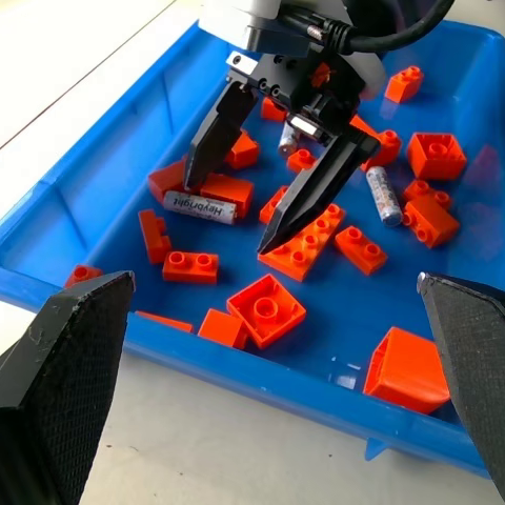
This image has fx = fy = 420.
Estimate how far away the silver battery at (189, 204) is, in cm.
25.4
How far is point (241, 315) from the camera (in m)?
0.205
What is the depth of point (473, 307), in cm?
7.8
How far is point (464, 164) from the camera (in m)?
0.275
